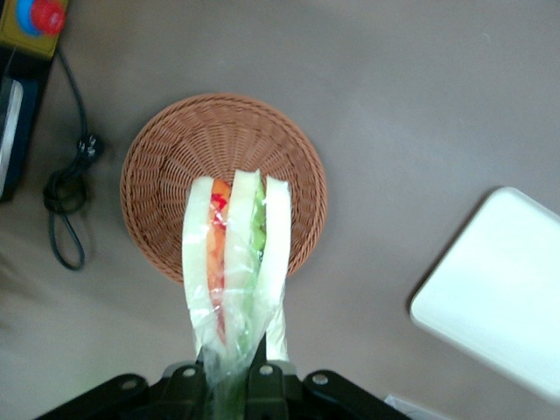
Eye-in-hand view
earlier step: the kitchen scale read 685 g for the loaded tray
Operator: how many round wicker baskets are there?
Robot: just one
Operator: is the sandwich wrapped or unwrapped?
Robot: wrapped in clear plastic
Operator: How far does the spot at pixel column 286, row 192 lie from the point of view of this shot?
Robot: Roughly 17.3 centimeters.
Operator: Do you think the sandwich located at column 236, row 254 or the spot at pixel column 377, row 310 is closer to the camera?
Robot: The sandwich located at column 236, row 254.
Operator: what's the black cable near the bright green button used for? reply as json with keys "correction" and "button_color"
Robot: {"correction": "the button isn't green, and the cable's use isn't clear from the photo", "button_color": "red"}
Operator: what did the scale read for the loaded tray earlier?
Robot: the scale read 685 g for the loaded tray.
